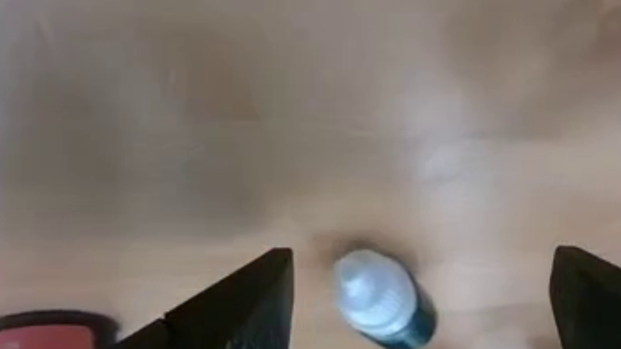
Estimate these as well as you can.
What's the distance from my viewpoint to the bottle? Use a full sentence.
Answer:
Looking through the camera, the bottle is about 12.7 centimetres away.
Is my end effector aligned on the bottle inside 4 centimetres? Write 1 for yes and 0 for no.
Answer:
1
